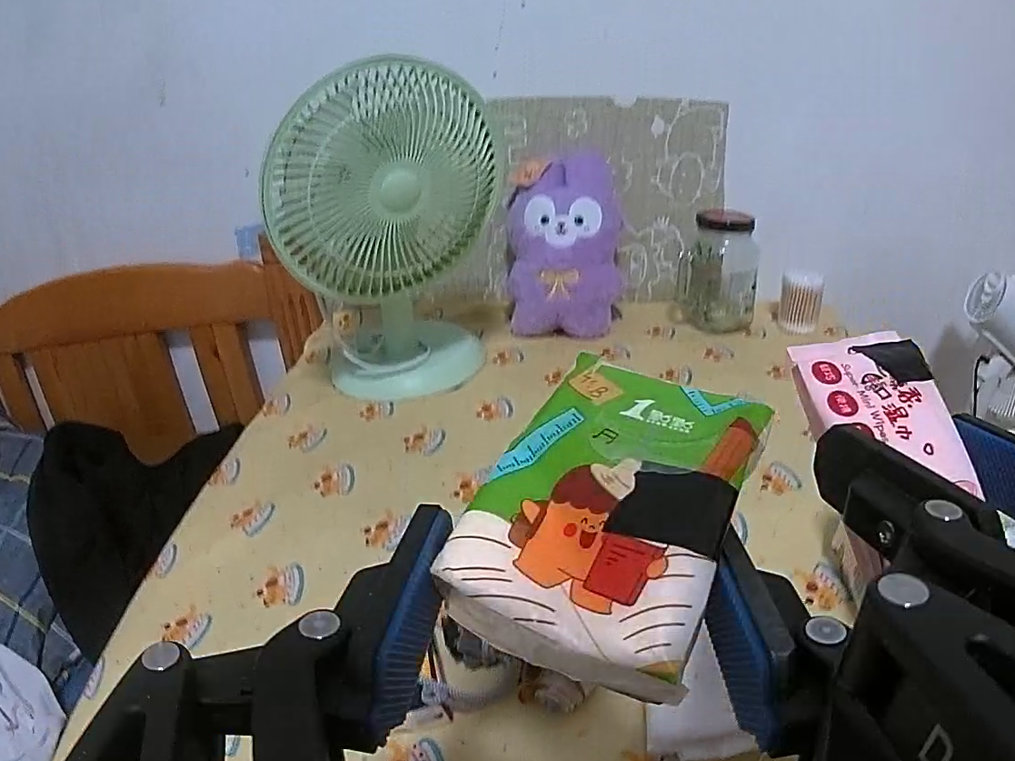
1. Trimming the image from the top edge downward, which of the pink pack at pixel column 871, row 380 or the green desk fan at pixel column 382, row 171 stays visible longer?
The pink pack
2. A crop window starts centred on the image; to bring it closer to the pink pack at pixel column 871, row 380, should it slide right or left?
Right
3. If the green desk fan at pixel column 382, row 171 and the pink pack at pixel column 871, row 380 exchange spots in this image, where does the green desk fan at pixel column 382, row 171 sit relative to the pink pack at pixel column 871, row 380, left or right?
Right
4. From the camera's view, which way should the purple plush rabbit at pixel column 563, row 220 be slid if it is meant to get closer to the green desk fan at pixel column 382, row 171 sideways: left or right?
Left
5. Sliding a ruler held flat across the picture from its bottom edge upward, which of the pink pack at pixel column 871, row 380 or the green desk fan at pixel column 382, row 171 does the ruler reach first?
The pink pack
